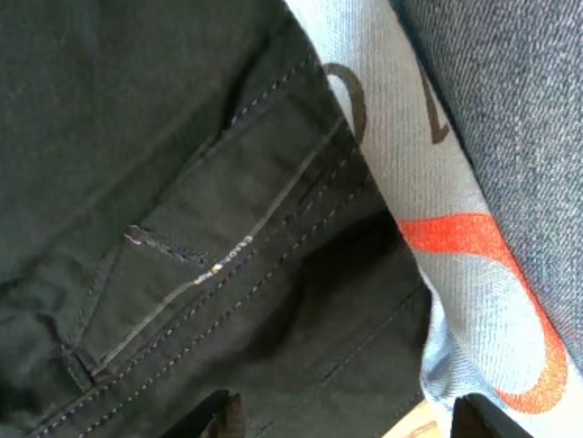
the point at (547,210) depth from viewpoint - 8.7 cm.
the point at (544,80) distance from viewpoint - 7.6 cm.
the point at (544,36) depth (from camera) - 7.3 cm.
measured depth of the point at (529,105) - 7.9 cm.
